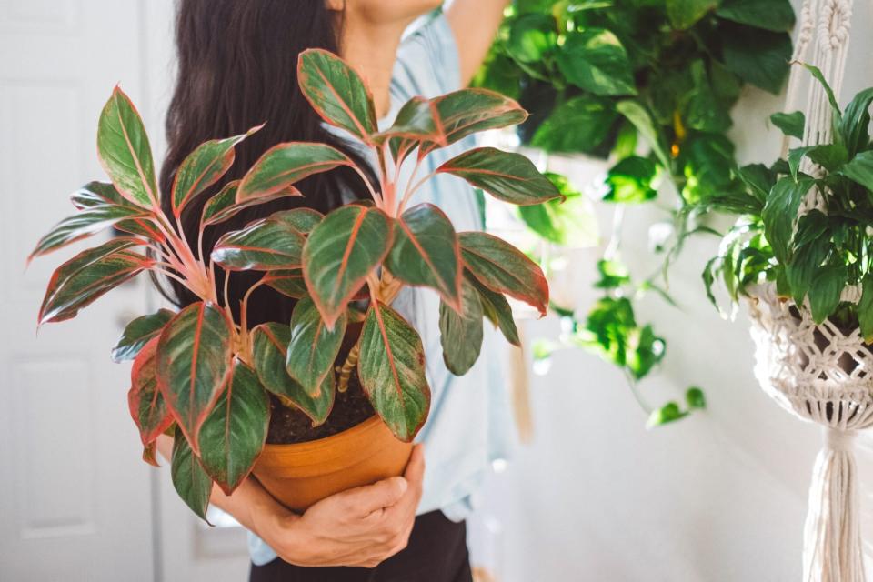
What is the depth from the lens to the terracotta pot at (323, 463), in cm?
70.1
